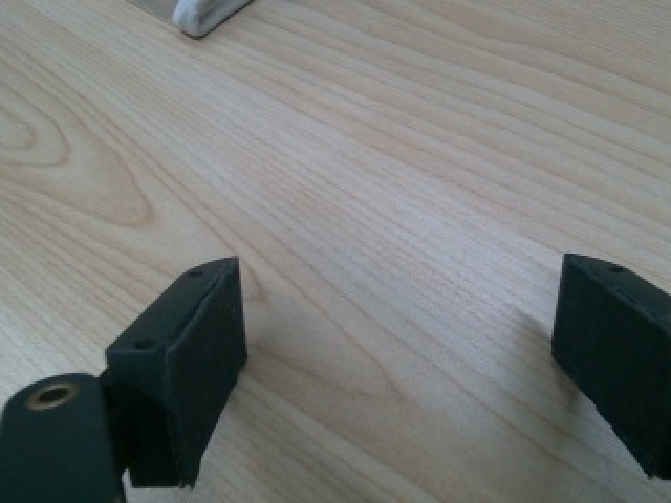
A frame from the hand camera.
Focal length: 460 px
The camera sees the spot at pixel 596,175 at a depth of 13 cm.
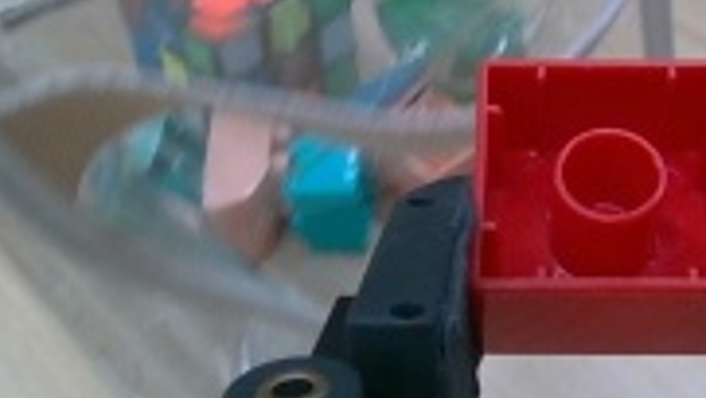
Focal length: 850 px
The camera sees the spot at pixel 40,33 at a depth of 37 cm.
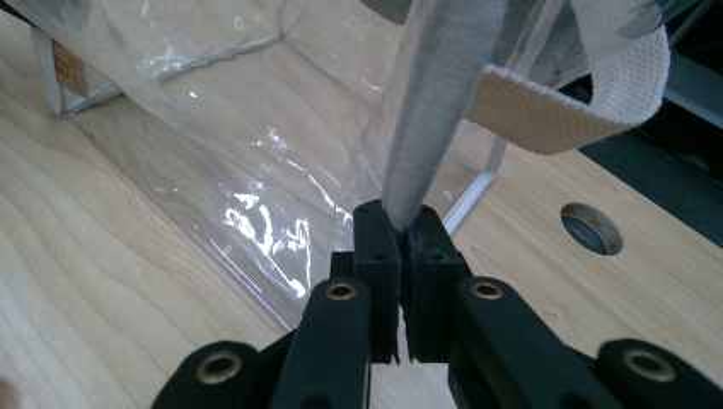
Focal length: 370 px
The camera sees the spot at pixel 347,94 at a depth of 32 cm.
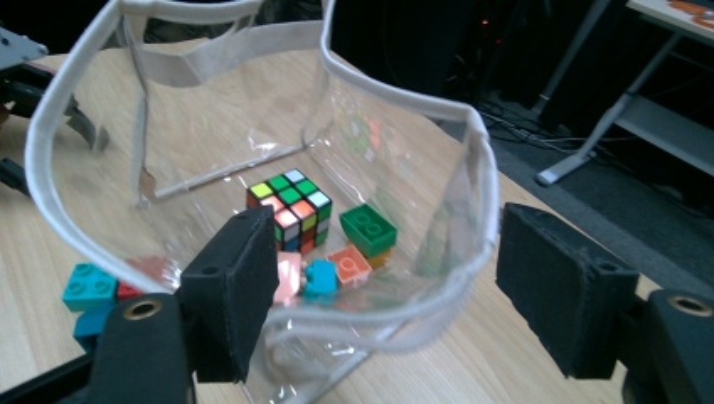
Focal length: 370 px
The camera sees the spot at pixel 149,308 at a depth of 7 cm.
